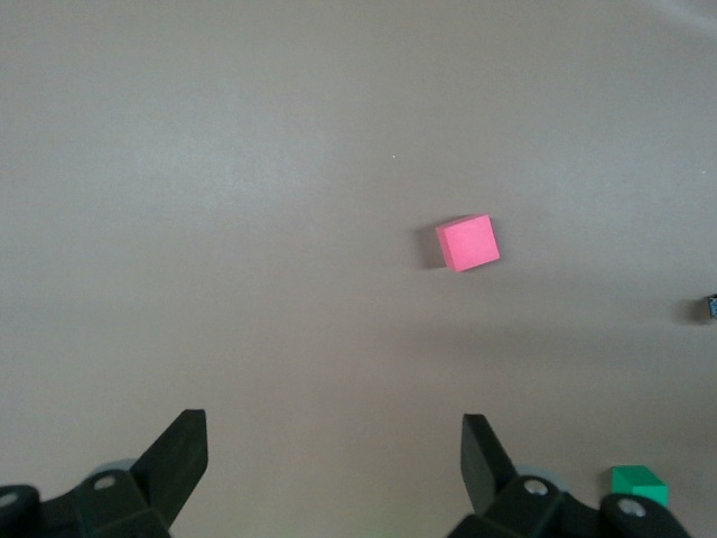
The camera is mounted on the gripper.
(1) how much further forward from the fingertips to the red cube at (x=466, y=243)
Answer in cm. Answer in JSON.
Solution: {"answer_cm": 39.8}
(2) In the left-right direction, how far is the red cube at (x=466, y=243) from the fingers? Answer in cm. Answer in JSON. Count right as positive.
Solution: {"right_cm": 14.3}
